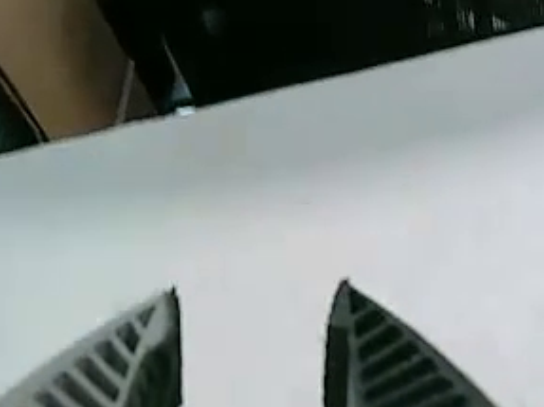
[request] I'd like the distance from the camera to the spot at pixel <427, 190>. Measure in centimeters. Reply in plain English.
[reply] The camera is 46.2 cm from the spot at pixel <427, 190>.
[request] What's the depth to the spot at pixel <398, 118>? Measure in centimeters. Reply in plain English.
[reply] Roughly 51.7 cm from the viewpoint.
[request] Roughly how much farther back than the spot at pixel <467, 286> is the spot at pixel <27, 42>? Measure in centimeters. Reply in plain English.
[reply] I'd say 76.1 cm.
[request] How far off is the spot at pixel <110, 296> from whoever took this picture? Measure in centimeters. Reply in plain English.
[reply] I'd say 46.3 cm.
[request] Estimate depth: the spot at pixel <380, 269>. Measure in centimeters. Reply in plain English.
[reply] Somewhere near 42.6 cm.
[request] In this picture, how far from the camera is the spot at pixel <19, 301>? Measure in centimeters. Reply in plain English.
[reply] Roughly 48.2 cm from the viewpoint.
